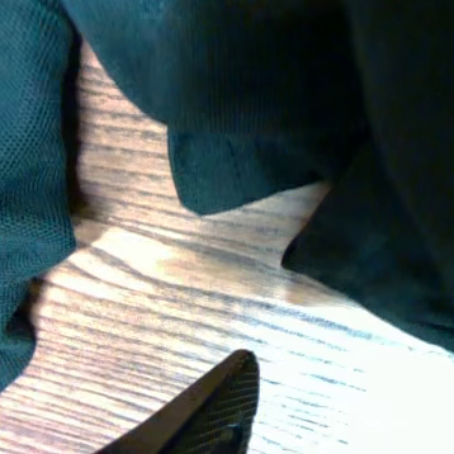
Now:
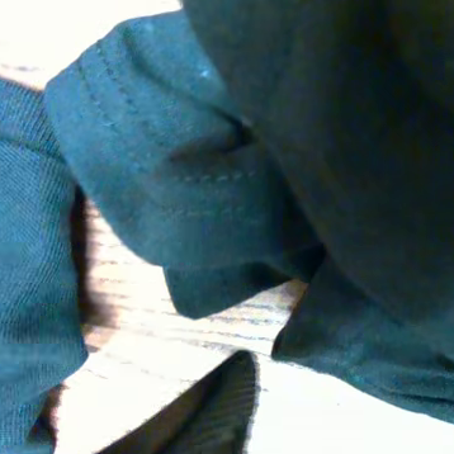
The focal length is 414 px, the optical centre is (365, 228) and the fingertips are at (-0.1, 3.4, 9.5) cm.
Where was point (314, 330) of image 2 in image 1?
[333, 239]
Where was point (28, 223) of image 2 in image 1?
[12, 81]
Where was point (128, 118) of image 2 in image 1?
out of view
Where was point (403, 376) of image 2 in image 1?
[423, 301]
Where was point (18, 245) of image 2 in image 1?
out of view
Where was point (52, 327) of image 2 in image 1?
[36, 208]
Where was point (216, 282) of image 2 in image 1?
[228, 172]
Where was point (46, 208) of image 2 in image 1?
[33, 66]
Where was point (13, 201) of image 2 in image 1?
out of view
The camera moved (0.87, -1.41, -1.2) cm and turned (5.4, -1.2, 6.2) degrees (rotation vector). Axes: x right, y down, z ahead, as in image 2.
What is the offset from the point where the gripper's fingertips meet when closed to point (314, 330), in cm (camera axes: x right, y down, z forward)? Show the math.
In image 1: (333, 239)
Lens distortion: small
Without the rotation = (333, 239) rotated by (-5.4, 1.2, -6.2) degrees = (345, 281)
Shift in y = 281 - 330 = -49 px
Pixels from centre = 281 - 228 = 53 px
Depth = (focal length * move down - pixels from centre * move ahead) / shift = (414 * (-1.41) - 53 * (-1.2)) / (-49) = (-583.74 - (-63.6)) / (-49) = -520.14 / (-49) = 10.6 cm
Right of the camera = (x - centre x) * depth / focal length = (314 - 365) * 10.6 / 414 = -1.3 cm
Down from the camera = (y - centre y) * depth / focal length = (330 - 228) * 10.6 / 414 = 2.6 cm
Offset = (right, down, depth) - fingertips = (-1.3, 2.6, 10.6) - (-0.1, 3.4, 9.5) = (-1.2, -0.8, 1.1) cm
Between the fingers? maybe
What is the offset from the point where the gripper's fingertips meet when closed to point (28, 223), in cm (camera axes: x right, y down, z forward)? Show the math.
In image 1: (12, 81)
Lens distortion: small
Without the rotation = (12, 81) rotated by (-5.4, 1.2, -6.2) degrees = (24, 162)
Shift in y = 162 - 223 = -61 px
Pixels from centre = 162 - 228 = -66 px
Depth = (focal length * move down - pixels from centre * move ahead) / shift = (414 * (-1.41) - (-66) * (-1.2)) / (-61) = (-583.74 - 79.2) / (-61) = -662.94 / (-61) = 10.9 cm
Right of the camera = (x - centre x) * depth / focal length = (28 - 365) * 10.9 / 414 = -8.9 cm
Down from the camera = (y - centre y) * depth / focal length = (223 - 228) * 10.9 / 414 = -0.1 cm
Offset = (right, down, depth) - fingertips = (-8.9, -0.1, 10.9) - (-0.1, 3.4, 9.5) = (-8.8, -3.5, 1.4) cm
Between the fingers? no
